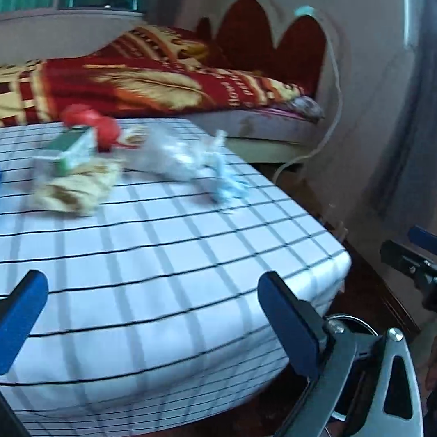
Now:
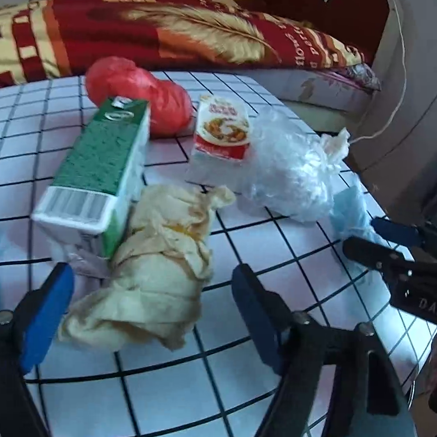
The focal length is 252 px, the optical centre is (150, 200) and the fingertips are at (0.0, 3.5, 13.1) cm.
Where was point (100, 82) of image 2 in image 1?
[67, 116]
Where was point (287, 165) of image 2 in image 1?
[160, 146]
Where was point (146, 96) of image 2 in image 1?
[94, 123]
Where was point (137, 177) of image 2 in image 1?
[84, 159]
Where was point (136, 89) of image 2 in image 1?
[88, 120]
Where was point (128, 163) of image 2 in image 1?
[76, 144]
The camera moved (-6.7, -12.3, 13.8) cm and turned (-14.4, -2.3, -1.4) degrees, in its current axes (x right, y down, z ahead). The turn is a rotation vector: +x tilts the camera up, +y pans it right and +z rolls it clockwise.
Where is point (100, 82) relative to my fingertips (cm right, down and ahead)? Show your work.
Match in image 1: (67, 116)
Lens distortion: large, but it mostly cancels out here
Corrected for the turn = (67, 116) rotated by (14.4, 2.3, 1.4) degrees = (71, 37)
Disparity in y = 37 - 82 = -45 px
Pixels from centre = 37 - 200 = -163 px
Depth = (focal length · move down - pixels from centre · move ahead) / disparity = (252 · (-12.3) - (-163) · 13.8) / (-45) = (-3099.6 - (-2249.4)) / (-45) = -850.2 / (-45) = 18.9 cm
Right of the camera ≈ -4.1 cm
Down from the camera ≈ -9.8 cm
Offset = (right, down, depth) - fingertips = (-4.1, -9.8, 18.9) - (0.0, 3.5, 13.1) = (-4.1, -13.3, 5.8) cm
Would closing now pinch that exact spot? no
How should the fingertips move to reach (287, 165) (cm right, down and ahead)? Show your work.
Match in image 1: (160, 146)
Lens distortion: too large to triangulate
Estimated depth ≈ 14.7 cm
Right of the camera ≈ 9.0 cm
Down from the camera ≈ -2.3 cm
Offset = (right, down, depth) - fingertips = (9.0, -2.3, 14.7) - (0.0, 3.5, 13.1) = (9.0, -5.8, 1.6) cm
Would closing now pinch that exact spot? no
